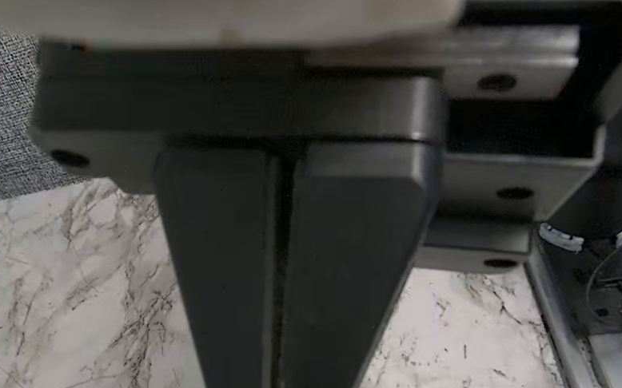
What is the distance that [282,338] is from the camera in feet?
0.283

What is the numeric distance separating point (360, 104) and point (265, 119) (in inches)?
0.58

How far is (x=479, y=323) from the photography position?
422 mm

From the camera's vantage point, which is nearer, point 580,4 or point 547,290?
point 580,4

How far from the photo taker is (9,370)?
0.475 metres

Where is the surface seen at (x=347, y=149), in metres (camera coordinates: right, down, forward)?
(0.005, -0.006, 0.087)

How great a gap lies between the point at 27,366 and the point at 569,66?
525mm

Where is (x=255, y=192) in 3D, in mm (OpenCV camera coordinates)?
(-9, 0, 87)

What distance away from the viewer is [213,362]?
0.286 feet

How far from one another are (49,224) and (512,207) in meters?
0.659

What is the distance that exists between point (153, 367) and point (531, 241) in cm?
39.0

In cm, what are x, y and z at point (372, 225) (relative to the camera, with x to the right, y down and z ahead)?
(0.9, 0.5, 8.5)

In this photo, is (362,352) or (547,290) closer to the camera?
(362,352)

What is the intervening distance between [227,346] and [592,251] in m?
0.419

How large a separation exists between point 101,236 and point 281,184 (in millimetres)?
580

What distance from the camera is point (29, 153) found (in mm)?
785

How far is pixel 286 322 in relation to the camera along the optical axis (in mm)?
86

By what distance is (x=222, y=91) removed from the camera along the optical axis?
91 millimetres

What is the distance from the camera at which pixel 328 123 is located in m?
0.088

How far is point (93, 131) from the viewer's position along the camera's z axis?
9.0cm
